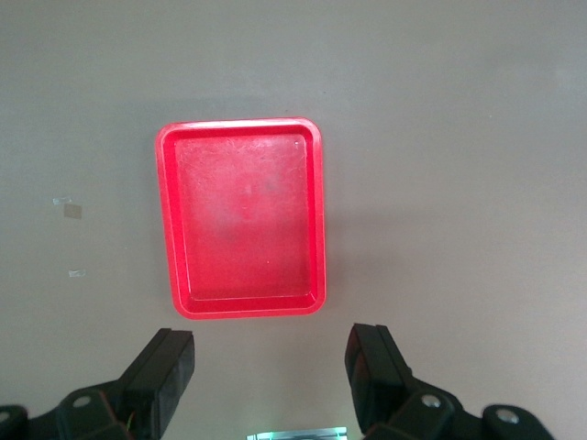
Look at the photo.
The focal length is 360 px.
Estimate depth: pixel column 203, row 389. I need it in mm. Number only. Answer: 678
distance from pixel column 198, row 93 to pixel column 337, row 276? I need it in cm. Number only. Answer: 39
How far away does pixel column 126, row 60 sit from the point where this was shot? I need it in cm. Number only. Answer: 56
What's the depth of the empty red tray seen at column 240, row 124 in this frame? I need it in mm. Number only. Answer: 559
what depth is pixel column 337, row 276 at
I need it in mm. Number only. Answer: 638
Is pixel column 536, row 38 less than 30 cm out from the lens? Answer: no
